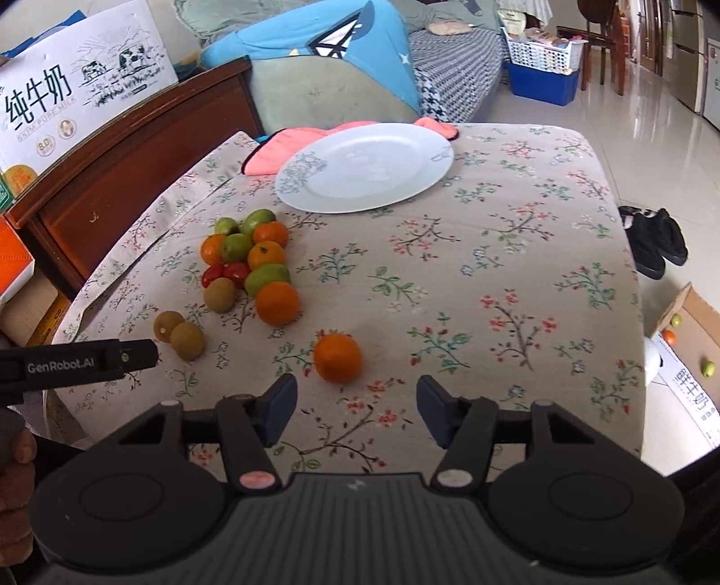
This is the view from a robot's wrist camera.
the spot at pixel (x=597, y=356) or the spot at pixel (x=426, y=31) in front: spot at pixel (x=597, y=356)
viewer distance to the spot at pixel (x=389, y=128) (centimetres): 40.1
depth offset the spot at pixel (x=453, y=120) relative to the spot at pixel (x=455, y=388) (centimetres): 46.0
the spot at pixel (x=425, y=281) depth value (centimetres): 23.7
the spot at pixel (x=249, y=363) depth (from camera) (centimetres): 22.3
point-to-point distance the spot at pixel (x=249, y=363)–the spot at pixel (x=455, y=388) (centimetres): 13.7
